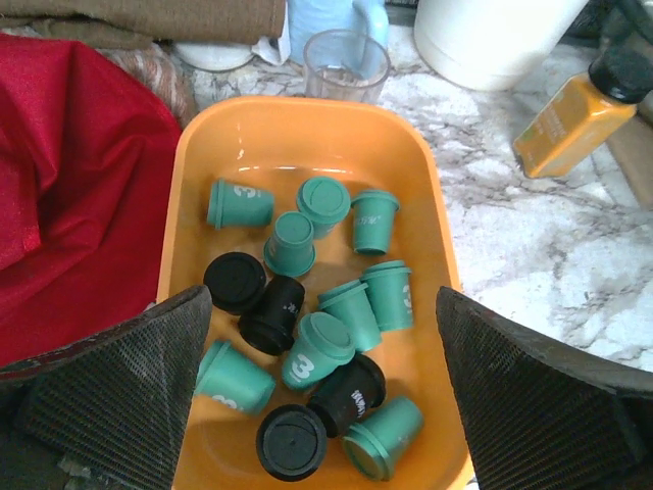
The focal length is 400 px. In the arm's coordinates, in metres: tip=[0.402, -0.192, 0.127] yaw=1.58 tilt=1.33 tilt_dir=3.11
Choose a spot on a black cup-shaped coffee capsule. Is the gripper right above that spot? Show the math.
Black cup-shaped coffee capsule: at (352, 390)
Going straight down, the gripper lands at: (289, 346)
Gap right in the picture ≈ 0.035 m
Gap up in the picture ≈ -0.025 m
Picture right, in the arm's axes = (cos(yaw), sin(yaw)) = (cos(1.58), sin(1.58)) = (-0.009, 1.000)
Picture up, in the arm's axes = (-sin(yaw), cos(yaw)) = (-1.000, -0.009)
Move = gap right · picture right + gap up · picture up = 0.035 · (-0.009, 1.000) + (-0.025) · (-1.000, -0.009) = (0.025, 0.035) m
Target = tip + move = (0.402, -0.192) + (0.025, 0.035) = (0.427, -0.157) m
Length of the move = √(0.025² + 0.035²) = 0.043 m
Lined up (within 0.02 m)? 0.043 ≥ 0.02, so no
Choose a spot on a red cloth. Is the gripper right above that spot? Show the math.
Red cloth: at (89, 138)
Going straight down, the gripper lands at: (289, 346)
Gap right in the picture ≈ -0.143 m
Gap up in the picture ≈ 0.136 m
Picture right, in the arm's axes = (cos(yaw), sin(yaw)) = (cos(1.58), sin(1.58)) = (-0.009, 1.000)
Picture up, in the arm's axes = (-sin(yaw), cos(yaw)) = (-1.000, -0.009)
Move = gap right · picture right + gap up · picture up = -0.143 · (-0.009, 1.000) + 0.136 · (-1.000, -0.009) = (-0.135, -0.144) m
Target = tip + move = (0.402, -0.192) + (-0.135, -0.144) = (0.267, -0.336) m
Length of the move = √((-0.135)² + (-0.144)²) = 0.197 m
Lined up (within 0.02 m)? 0.197 ≥ 0.02, so no
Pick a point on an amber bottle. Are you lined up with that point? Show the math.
Amber bottle: at (599, 99)
Going straight down, the gripper lands at: (289, 346)
Gap right in the picture ≈ 0.210 m
Gap up in the picture ≈ 0.167 m
Picture right, in the arm's axes = (cos(yaw), sin(yaw)) = (cos(1.58), sin(1.58)) = (-0.009, 1.000)
Picture up, in the arm's axes = (-sin(yaw), cos(yaw)) = (-1.000, -0.009)
Move = gap right · picture right + gap up · picture up = 0.210 · (-0.009, 1.000) + 0.167 · (-1.000, -0.009) = (-0.169, 0.208) m
Target = tip + move = (0.402, -0.192) + (-0.169, 0.208) = (0.233, 0.016) m
Length of the move = √((-0.169)² + 0.208²) = 0.268 m
Lined up (within 0.02 m)? 0.268 ≥ 0.02, so no
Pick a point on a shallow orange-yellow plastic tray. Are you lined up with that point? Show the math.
Shallow orange-yellow plastic tray: at (270, 143)
Going straight down, the gripper lands at: (289, 346)
Gap right in the picture ≈ -0.020 m
Gap up in the picture ≈ 0.145 m
Picture right, in the arm's axes = (cos(yaw), sin(yaw)) = (cos(1.58), sin(1.58)) = (-0.009, 1.000)
Picture up, in the arm's axes = (-sin(yaw), cos(yaw)) = (-1.000, -0.009)
Move = gap right · picture right + gap up · picture up = -0.020 · (-0.009, 1.000) + 0.145 · (-1.000, -0.009) = (-0.145, -0.021) m
Target = tip + move = (0.402, -0.192) + (-0.145, -0.021) = (0.257, -0.213) m
Length of the move = √((-0.145)² + (-0.021)²) = 0.147 m
Lined up (within 0.02 m)? 0.147 ≥ 0.02, so no
